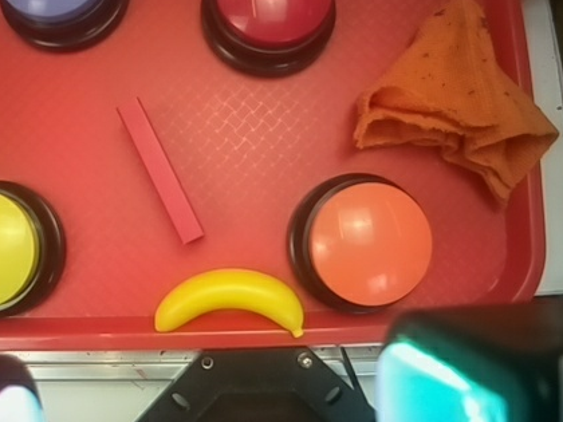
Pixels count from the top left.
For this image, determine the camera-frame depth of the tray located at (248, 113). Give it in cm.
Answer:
Around 31.5 centimetres.
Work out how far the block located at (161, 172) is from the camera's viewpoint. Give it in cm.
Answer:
Around 28.1 centimetres.
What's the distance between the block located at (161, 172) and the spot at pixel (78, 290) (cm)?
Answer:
Around 10.2 centimetres.
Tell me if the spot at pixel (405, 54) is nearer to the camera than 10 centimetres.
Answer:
No.
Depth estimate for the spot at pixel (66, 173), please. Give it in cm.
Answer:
Around 29.2 centimetres.
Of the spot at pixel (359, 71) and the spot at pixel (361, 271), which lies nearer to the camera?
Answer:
The spot at pixel (361, 271).
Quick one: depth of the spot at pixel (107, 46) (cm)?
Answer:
Around 30.3 centimetres.
